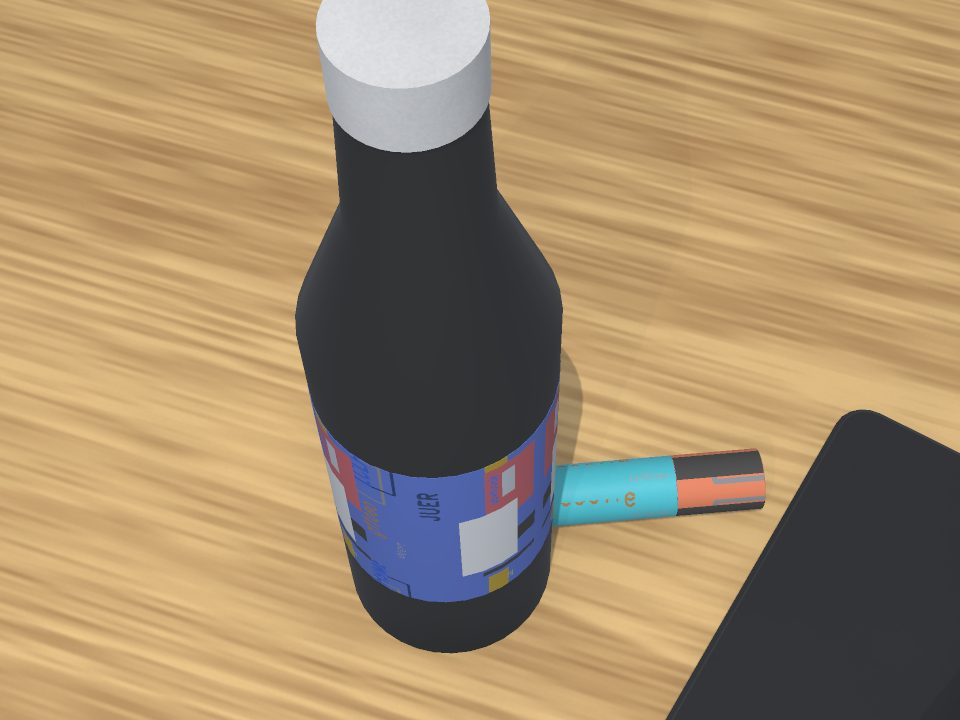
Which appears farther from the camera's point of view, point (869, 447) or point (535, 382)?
point (869, 447)

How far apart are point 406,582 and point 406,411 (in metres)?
0.09

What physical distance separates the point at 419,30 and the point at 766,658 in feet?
0.79

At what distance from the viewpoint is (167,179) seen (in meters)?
0.54

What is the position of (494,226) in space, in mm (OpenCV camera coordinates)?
(3, -27, 307)

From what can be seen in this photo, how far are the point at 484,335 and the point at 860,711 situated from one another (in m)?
0.18

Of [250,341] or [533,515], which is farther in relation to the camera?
[250,341]

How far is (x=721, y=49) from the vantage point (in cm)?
56.3

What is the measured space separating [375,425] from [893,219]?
25.9 centimetres

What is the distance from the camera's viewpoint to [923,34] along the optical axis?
22.25 inches

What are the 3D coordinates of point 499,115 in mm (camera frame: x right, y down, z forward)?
(7, -87, 549)

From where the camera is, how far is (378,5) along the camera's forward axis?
0.873ft

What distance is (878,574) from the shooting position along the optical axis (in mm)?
449

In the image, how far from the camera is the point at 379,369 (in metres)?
0.32

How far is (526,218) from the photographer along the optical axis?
0.53 metres

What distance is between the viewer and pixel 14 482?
479mm

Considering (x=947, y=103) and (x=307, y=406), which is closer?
(x=307, y=406)

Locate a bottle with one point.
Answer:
[430, 333]
